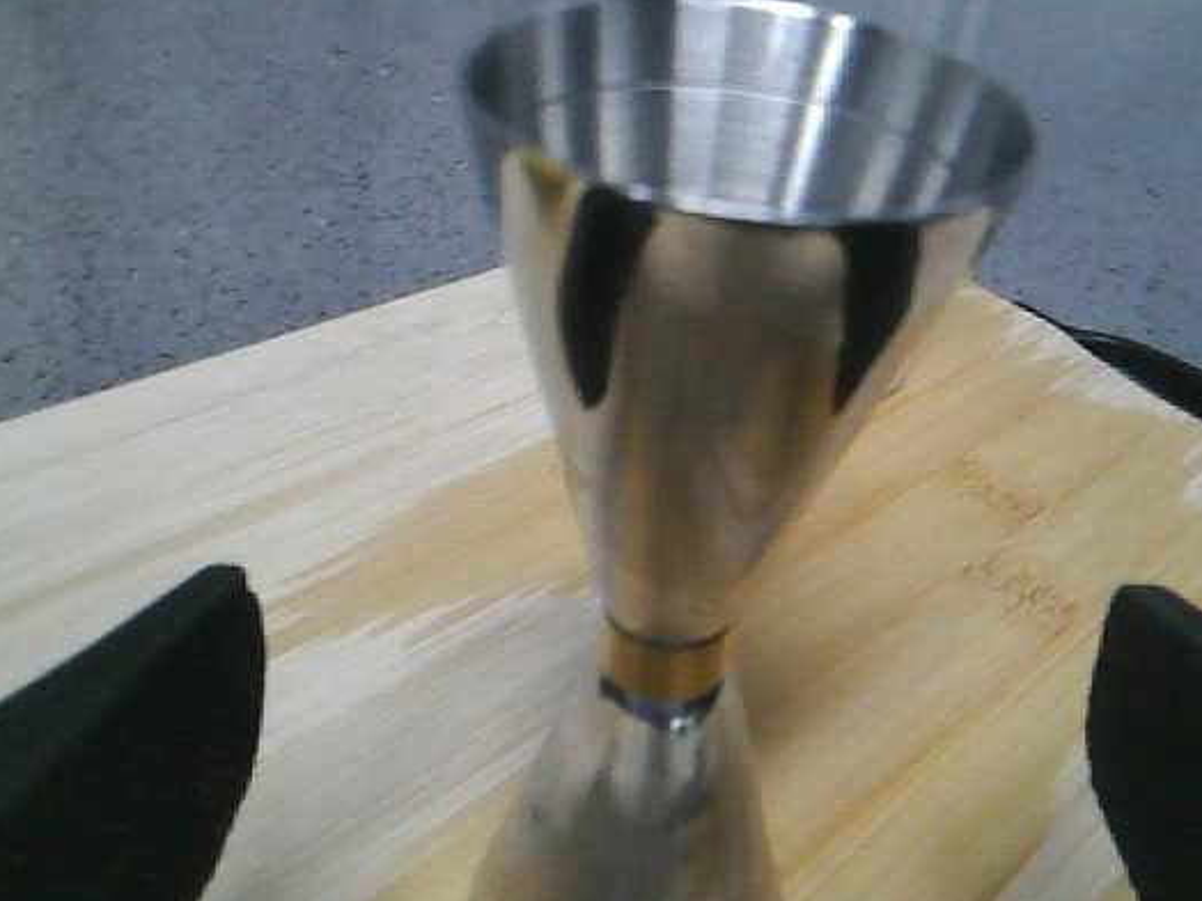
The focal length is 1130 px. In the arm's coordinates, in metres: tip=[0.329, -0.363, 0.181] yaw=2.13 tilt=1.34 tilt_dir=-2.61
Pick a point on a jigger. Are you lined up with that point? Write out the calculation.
Jigger: at (746, 184)
Where the gripper would land if lowered vertically: (685, 653)
Offset right in the picture ~ -0.001 m
Offset up in the picture ~ 0.022 m
Picture right, in the arm's axes = (cos(yaw), sin(yaw)) = (cos(2.13), sin(2.13)) = (-0.531, 0.848)
Picture up, in the arm's axes = (-sin(yaw), cos(yaw)) = (-0.848, -0.531)
Move = offset right * picture right + offset up * picture up = -0.001 * (-0.531, 0.848) + 0.022 * (-0.848, -0.531) = (-0.018, -0.013) m
New position = tip + move = (0.329, -0.363) + (-0.018, -0.013) = (0.311, -0.376) m
Length of the move = sqrt((-0.018)**2 + (-0.013)**2) = 0.022 m
Lined up (within 0.02 m)? 0.022 >= 0.02, so no
